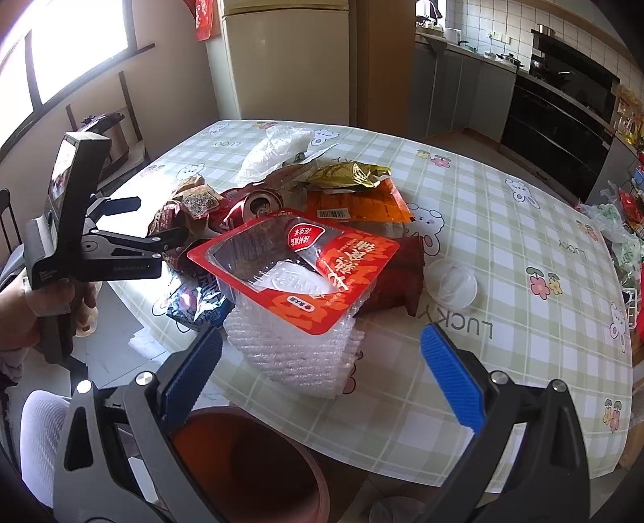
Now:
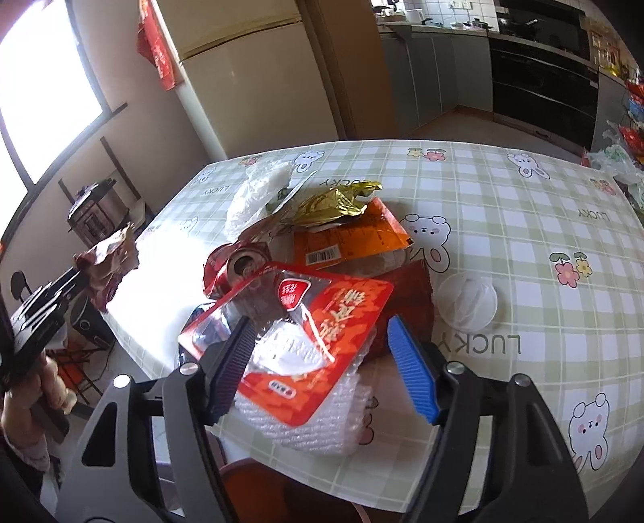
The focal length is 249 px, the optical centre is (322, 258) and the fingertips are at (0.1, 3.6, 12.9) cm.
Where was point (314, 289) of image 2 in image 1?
[329, 234]
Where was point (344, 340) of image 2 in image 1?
[358, 275]
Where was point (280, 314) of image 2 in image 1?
[284, 257]
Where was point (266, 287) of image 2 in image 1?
[277, 230]
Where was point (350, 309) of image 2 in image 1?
[362, 254]
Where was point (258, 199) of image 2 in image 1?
[278, 155]
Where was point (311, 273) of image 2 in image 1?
[324, 223]
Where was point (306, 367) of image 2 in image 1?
[322, 290]
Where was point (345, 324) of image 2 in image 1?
[358, 263]
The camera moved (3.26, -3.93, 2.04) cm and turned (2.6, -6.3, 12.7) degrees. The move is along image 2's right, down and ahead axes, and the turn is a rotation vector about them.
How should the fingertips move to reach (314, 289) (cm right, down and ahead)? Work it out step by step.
In image 1: (329, 234)
Lens distortion: small
Corrected for the turn = (329, 234) rotated by (-2.6, 6.3, -12.7) degrees = (352, 241)
Disparity in y = 241 - 289 = -48 px
Pixels from centre = 241 - 258 = -17 px
Depth = (focal length * move down - pixels from centre * move ahead) / disparity = (249 * (-3.93) - (-17) * 2.04) / (-48) = (-978.57 - (-34.68)) / (-48) = -943.89 / (-48) = 19.7 cm
Right of the camera = (x - centre x) * depth / focal length = (314 - 322) * 19.7 / 249 = -0.6 cm
Down from the camera = (y - centre y) * depth / focal length = (289 - 258) * 19.7 / 249 = 2.5 cm
Offset = (right, down, depth) - fingertips = (-0.6, 2.5, 19.7) - (0.1, 3.6, 12.9) = (-0.7, -1.1, 6.8) cm
Between the fingers? no
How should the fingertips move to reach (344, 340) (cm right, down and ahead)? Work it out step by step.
In image 1: (358, 275)
Lens distortion: small
Corrected for the turn = (358, 275) rotated by (-2.6, 6.3, -12.7) degrees = (391, 275)
Disparity in y = 275 - 340 = -65 px
Pixels from centre = 275 - 258 = 17 px
Depth = (focal length * move down - pixels from centre * move ahead) / disparity = (249 * (-3.93) - 17 * 2.04) / (-65) = (-978.57 - 34.68) / (-65) = -1013.25 / (-65) = 15.6 cm
Right of the camera: about 1.4 cm
Down from the camera: about 5.4 cm
Offset = (right, down, depth) - fingertips = (1.4, 5.4, 15.6) - (0.1, 3.6, 12.9) = (1.3, 1.8, 2.7) cm
Between the fingers? no
